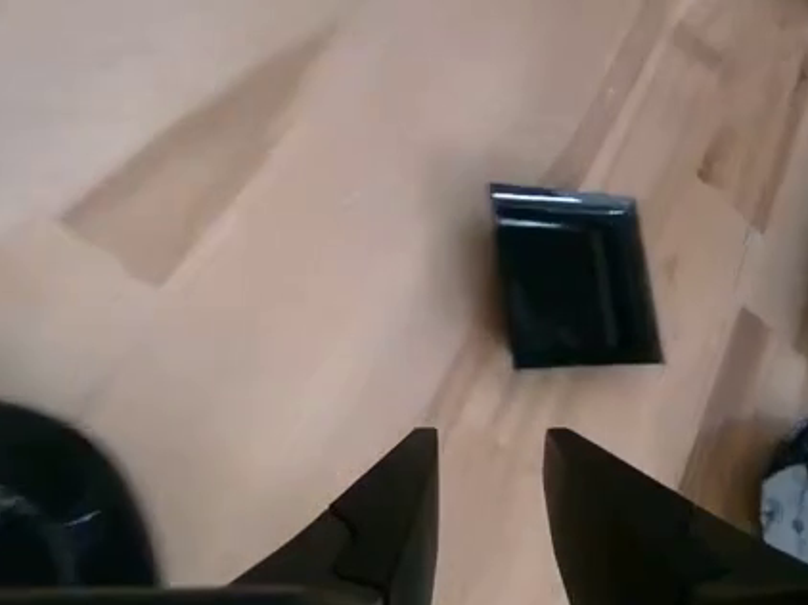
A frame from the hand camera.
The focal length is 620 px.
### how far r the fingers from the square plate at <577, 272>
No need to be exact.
125 mm

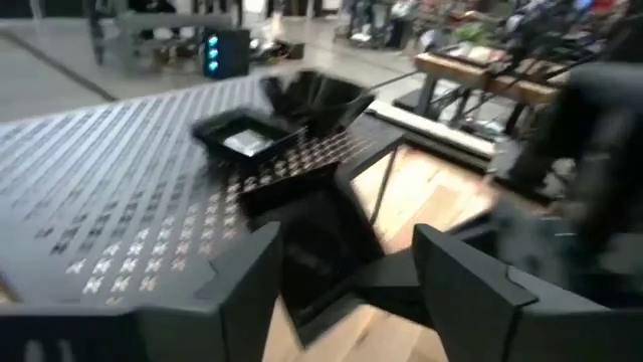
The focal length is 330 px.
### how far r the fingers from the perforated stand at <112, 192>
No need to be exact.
166 mm

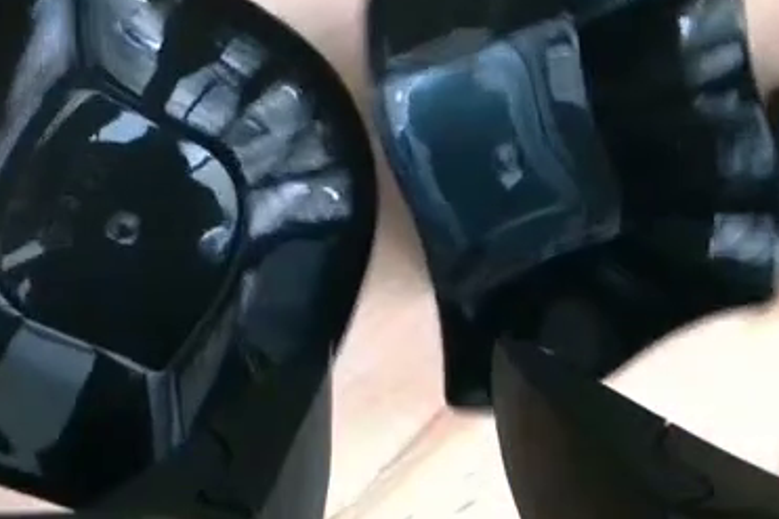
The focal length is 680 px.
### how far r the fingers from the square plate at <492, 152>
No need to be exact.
38 mm

